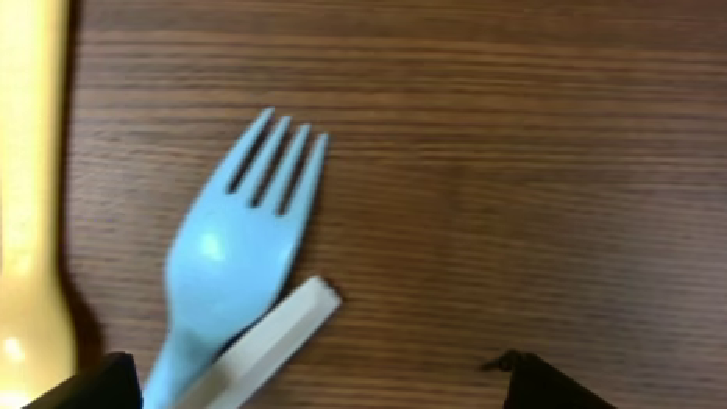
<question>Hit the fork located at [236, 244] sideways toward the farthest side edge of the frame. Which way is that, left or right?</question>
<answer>right</answer>
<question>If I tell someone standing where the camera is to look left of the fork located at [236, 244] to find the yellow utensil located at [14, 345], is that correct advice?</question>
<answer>yes</answer>
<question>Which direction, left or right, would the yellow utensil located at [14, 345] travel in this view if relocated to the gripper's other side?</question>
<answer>right</answer>
